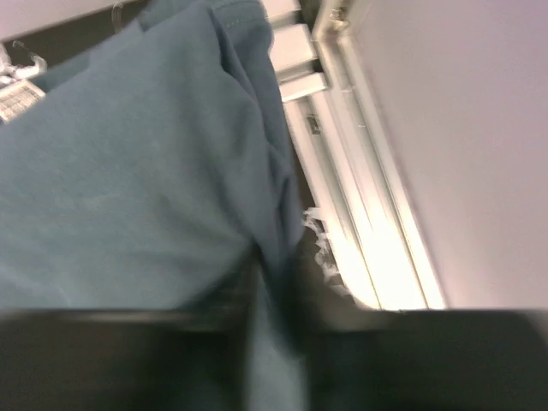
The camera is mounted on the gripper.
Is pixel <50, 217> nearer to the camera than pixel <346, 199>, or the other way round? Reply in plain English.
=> Pixel <50, 217>.
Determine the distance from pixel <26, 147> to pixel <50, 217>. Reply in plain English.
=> That's roughly 3 cm.
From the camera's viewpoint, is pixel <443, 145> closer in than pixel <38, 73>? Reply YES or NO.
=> YES
